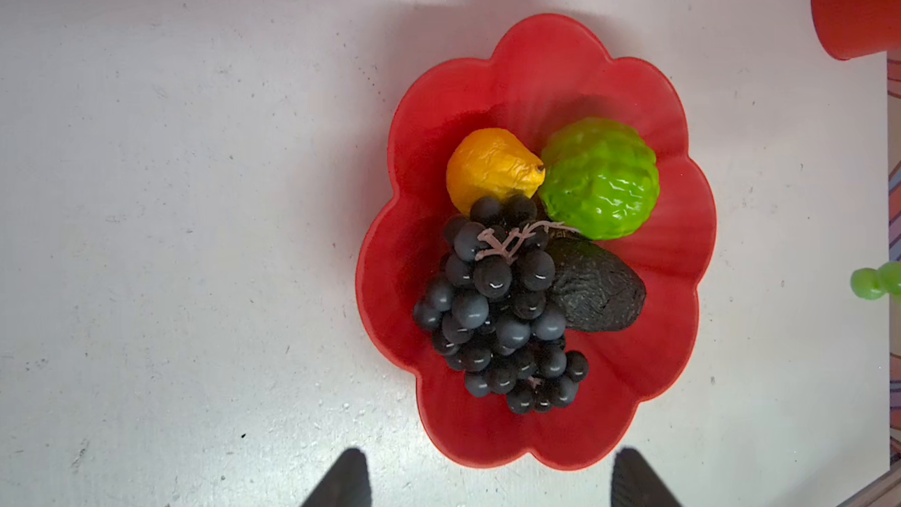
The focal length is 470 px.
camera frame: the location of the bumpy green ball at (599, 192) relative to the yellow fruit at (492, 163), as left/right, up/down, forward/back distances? 6.2 centimetres right / 1.4 centimetres down / 1.8 centimetres forward
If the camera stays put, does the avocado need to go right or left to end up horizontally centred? left
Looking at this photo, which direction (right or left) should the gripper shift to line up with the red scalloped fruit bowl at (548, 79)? right
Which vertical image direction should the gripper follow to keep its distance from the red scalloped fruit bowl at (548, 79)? down
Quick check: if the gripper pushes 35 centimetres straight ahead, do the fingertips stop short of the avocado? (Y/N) N
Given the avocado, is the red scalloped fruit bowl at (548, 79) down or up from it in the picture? up
